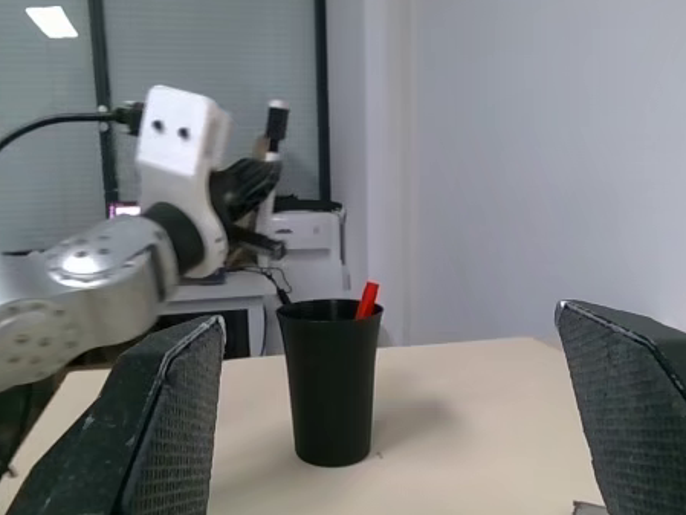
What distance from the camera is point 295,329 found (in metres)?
0.42

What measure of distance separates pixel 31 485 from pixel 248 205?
1.143ft

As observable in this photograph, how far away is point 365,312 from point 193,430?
1.217 ft

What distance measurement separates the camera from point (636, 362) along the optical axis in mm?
77

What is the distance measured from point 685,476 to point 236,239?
0.35 meters

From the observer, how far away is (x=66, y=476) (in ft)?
0.19

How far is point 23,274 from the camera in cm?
30.3

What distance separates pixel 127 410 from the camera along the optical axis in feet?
0.21

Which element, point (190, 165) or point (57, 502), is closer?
point (57, 502)

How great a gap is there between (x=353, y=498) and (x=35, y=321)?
0.23 m

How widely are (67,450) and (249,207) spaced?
13.58 inches

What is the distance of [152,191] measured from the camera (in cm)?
37.0

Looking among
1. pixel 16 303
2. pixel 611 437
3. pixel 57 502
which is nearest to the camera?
pixel 57 502

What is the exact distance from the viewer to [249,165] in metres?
0.41

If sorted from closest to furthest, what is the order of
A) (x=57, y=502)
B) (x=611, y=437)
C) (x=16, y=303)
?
(x=57, y=502), (x=611, y=437), (x=16, y=303)

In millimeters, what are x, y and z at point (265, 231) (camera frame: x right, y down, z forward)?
(-56, -18, 431)

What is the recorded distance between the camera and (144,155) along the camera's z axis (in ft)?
1.19

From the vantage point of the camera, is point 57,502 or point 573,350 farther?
point 573,350

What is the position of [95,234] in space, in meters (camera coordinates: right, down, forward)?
(-0.138, -0.013, 0.334)

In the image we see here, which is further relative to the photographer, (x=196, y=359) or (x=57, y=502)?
(x=196, y=359)

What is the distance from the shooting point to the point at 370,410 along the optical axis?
45.5 centimetres

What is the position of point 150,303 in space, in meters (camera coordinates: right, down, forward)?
(-0.108, 0.026, 0.334)
